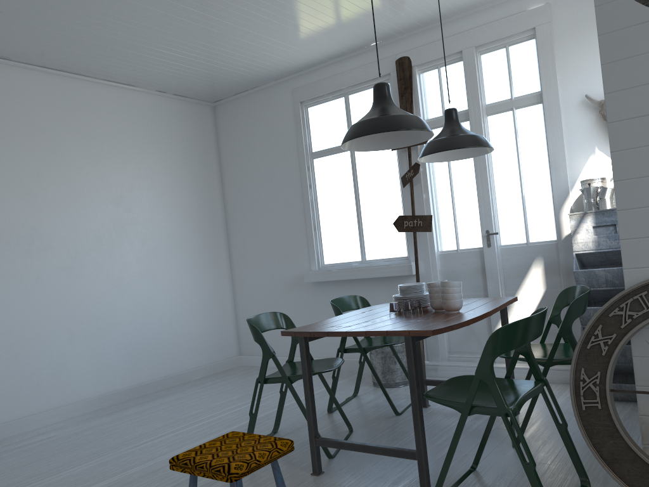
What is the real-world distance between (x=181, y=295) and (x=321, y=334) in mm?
4093

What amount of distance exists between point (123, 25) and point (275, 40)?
1.52 metres

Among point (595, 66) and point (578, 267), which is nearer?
point (578, 267)

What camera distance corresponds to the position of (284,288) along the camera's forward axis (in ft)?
23.9

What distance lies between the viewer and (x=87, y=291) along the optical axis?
6110 millimetres

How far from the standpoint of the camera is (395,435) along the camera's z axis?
4193 mm

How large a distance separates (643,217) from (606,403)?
3.07ft

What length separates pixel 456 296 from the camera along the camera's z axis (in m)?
3.72

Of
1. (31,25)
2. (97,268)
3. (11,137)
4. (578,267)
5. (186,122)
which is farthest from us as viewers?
(186,122)

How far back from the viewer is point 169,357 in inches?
271

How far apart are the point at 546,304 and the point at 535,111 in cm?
185

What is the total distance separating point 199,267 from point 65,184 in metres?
2.00

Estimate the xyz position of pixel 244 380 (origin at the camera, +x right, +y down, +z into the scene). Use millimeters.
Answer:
(-960, 1525, 6781)

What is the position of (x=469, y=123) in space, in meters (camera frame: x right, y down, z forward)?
(1.48, -1.33, 5.75)

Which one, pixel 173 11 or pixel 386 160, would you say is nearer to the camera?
pixel 173 11

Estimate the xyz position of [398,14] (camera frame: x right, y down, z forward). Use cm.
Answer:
(73, -235, 552)

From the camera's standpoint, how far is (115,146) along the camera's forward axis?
654 centimetres

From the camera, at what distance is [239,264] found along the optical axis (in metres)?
7.73

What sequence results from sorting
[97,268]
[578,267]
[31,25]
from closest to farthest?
[578,267] < [31,25] < [97,268]

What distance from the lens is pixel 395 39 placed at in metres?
6.11

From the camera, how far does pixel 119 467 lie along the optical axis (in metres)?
4.14

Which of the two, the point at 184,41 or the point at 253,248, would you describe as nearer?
the point at 184,41

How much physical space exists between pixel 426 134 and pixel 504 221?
1993 mm
